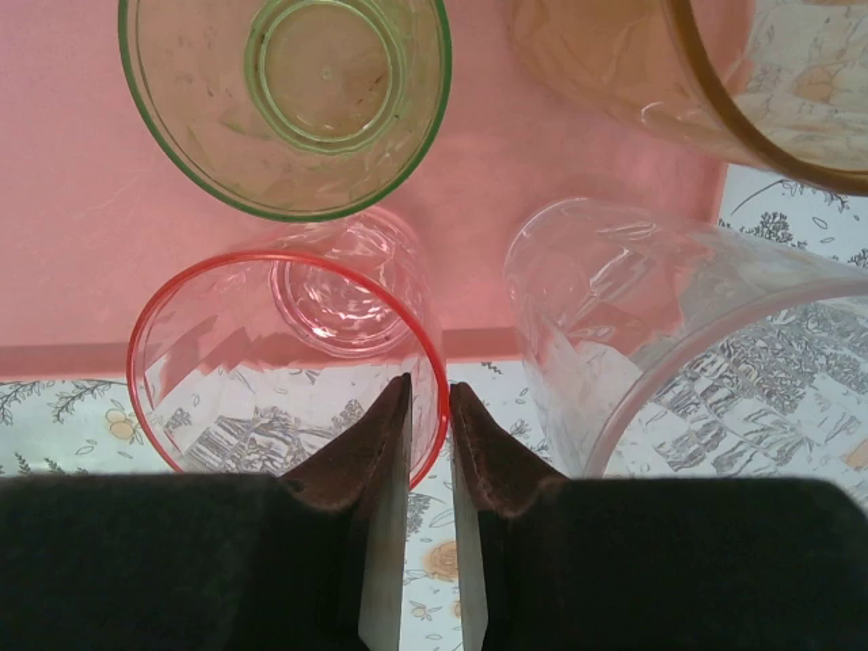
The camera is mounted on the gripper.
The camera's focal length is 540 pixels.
tool tip to the salmon-pink tray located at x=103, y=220	0.151 m
